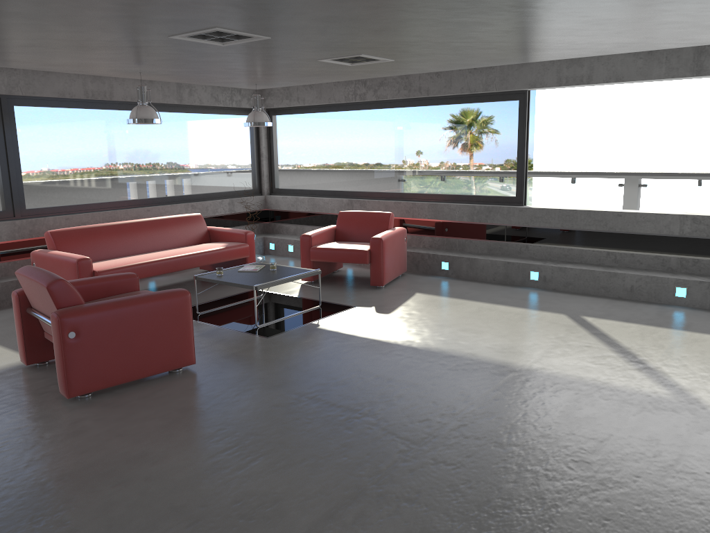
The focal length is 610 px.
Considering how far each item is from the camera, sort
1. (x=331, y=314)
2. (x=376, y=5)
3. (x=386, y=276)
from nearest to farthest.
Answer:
1. (x=376, y=5)
2. (x=331, y=314)
3. (x=386, y=276)

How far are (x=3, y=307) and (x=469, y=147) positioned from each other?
20.5 ft

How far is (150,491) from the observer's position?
10.7 feet

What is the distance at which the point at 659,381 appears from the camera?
4.64 m

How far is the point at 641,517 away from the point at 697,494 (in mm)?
417

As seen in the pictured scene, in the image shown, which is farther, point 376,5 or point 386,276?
point 386,276

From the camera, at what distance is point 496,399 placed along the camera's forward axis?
436cm

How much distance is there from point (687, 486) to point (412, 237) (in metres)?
6.22

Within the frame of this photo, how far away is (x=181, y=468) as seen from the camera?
3494 millimetres

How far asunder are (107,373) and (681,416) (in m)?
4.01

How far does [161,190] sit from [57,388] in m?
5.10

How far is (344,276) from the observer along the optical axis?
339 inches

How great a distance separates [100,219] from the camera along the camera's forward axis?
331 inches

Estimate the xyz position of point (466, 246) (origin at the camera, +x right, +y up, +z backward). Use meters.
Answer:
(1.58, 0.29, -8.66)

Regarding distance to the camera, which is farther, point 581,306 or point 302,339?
point 581,306

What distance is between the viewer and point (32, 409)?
14.2 ft

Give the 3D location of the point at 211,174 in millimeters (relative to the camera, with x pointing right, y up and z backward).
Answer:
(-2352, 1502, -10050)

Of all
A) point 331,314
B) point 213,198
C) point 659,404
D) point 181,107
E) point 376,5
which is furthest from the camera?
point 213,198

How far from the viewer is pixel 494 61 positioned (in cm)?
651

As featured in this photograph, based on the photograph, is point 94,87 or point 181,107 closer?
point 94,87

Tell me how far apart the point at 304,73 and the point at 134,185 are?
3.30m

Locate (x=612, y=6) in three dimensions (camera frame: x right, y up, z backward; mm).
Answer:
(1675, 1688, -3998)

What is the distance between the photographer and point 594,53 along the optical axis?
6040 mm
